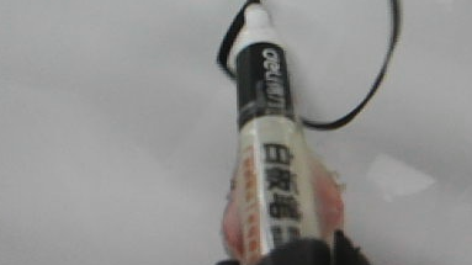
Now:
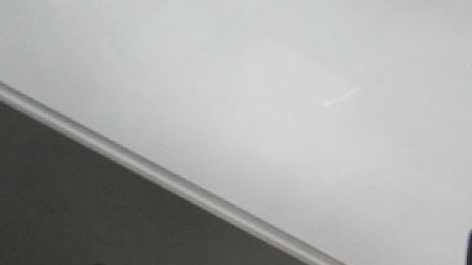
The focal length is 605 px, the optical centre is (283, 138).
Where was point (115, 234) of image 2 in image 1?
out of view
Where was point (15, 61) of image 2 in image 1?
out of view
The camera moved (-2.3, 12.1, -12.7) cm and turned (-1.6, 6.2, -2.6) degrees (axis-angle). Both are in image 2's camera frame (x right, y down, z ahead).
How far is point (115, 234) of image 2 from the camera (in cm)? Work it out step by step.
Same point in image 1: out of view, so can't triangulate
Estimated depth: about 115.8 cm
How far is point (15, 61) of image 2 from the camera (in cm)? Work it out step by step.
Same point in image 1: out of view, so can't triangulate
Estimated depth: about 46.9 cm
